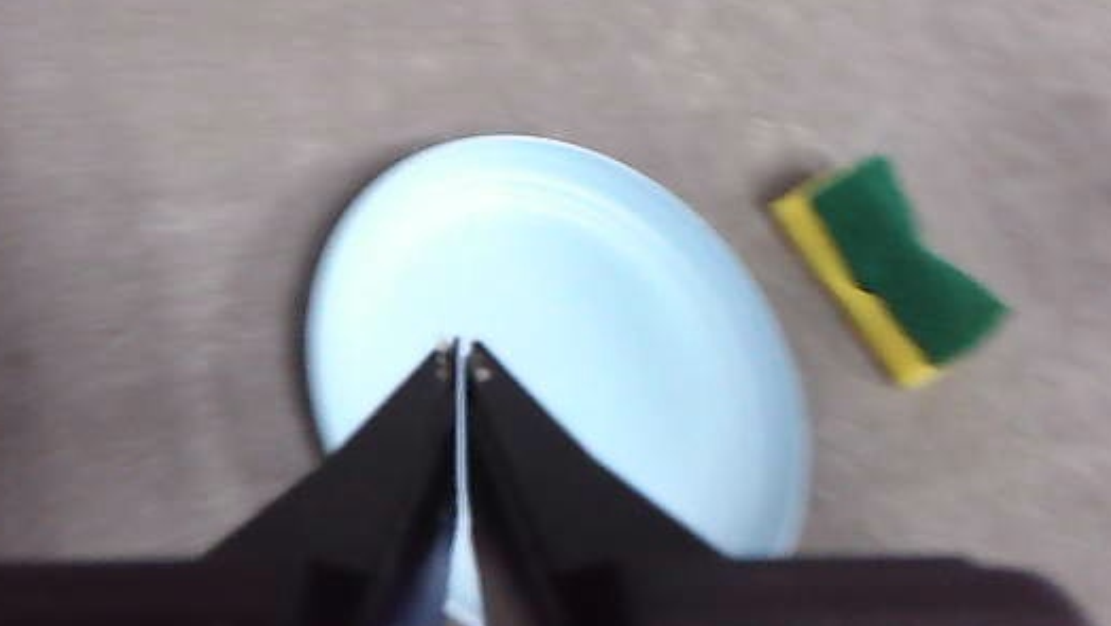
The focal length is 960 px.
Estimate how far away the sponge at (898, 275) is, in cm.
43.1
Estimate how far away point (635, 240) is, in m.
0.419
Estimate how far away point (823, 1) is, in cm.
61.0
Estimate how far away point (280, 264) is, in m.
0.358
